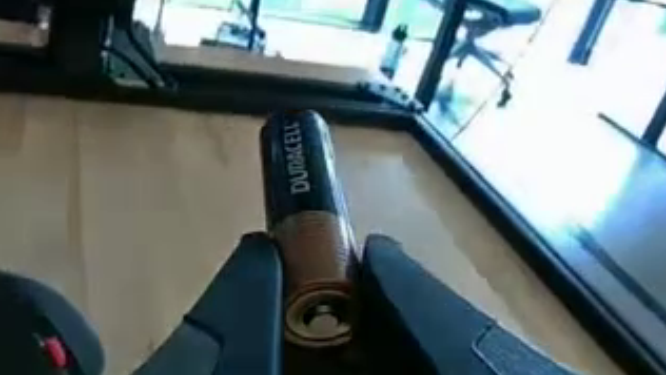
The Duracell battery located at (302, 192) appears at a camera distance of 0.114 m.
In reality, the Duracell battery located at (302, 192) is 0.012 m wide.
